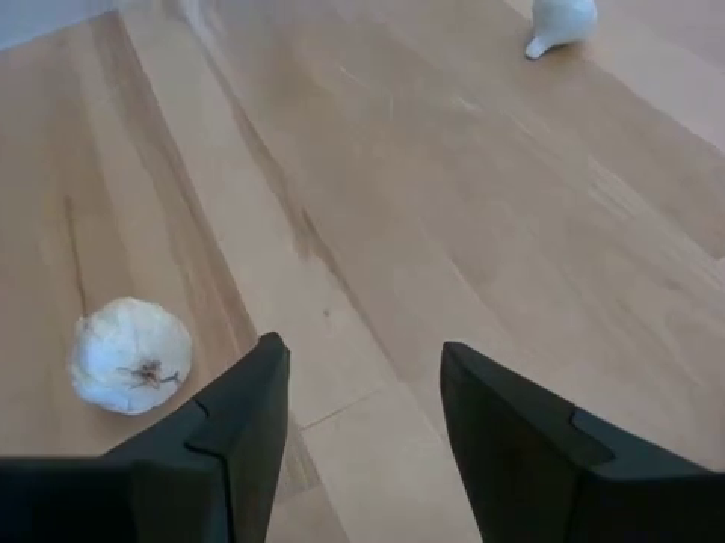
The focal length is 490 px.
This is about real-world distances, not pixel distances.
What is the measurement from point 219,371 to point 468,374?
14.5 centimetres

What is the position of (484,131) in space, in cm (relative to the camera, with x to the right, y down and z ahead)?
(6.5, -7.5, 26.9)

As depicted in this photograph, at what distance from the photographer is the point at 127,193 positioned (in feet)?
0.895

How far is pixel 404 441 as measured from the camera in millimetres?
187

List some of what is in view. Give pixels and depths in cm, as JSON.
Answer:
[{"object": "garlic bulb", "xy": [130, 358], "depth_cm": 17.5}]

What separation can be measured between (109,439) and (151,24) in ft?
1.050

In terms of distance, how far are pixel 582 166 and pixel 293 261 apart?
14.9cm

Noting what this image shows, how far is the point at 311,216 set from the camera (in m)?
0.250

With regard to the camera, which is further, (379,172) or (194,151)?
(194,151)

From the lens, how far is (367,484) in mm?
180

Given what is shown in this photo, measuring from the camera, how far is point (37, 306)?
0.237 meters

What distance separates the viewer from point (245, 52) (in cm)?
33.4

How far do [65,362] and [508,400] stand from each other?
0.215 meters

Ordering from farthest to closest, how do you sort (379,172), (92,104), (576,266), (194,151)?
(92,104)
(194,151)
(379,172)
(576,266)

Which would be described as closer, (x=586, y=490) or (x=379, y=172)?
(x=586, y=490)

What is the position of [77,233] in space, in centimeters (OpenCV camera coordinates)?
(-16.0, -2.2, 26.1)

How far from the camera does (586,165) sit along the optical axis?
249 millimetres

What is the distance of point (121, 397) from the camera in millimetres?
177
